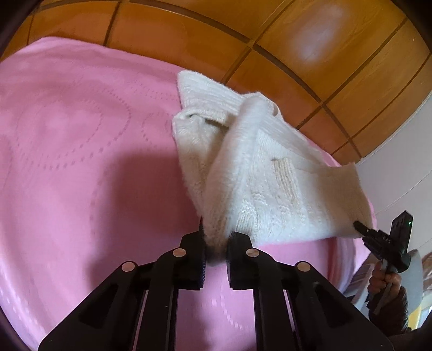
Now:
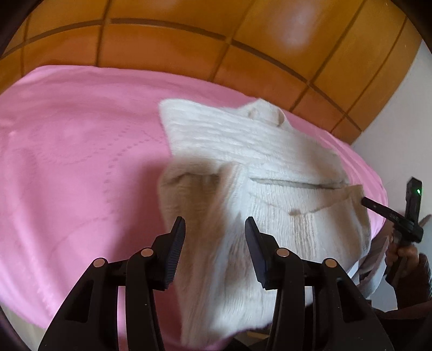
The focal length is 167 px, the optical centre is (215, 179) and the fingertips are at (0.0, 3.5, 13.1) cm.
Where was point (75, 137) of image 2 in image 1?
[61, 129]
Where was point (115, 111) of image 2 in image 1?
[114, 103]
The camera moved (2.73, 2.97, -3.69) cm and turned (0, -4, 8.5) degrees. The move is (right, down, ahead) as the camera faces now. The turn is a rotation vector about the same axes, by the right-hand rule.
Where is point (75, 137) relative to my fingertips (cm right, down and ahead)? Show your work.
In image 1: (61, 129)
Lens distortion: too large to triangulate
Depth by eye ≈ 16.7 cm
Right of the camera ≈ -19.8 cm
Down from the camera ≈ -5.9 cm
From the fingertips = (right, down, depth) - fingertips = (-19.8, -5.9, 16.7) - (0.0, 3.5, 13.1) = (-19.8, -9.4, 3.6) cm
Between the fingers? no
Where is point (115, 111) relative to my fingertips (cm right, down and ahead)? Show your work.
In image 1: (114, 103)
Lens distortion: too large to triangulate
Depth by eye ≈ 23.3 cm
Right of the camera ≈ -17.2 cm
Down from the camera ≈ -11.7 cm
From the fingertips = (right, down, depth) - fingertips = (-17.2, -11.7, 23.3) - (0.0, 3.5, 13.1) = (-17.2, -15.2, 10.2) cm
Between the fingers? no
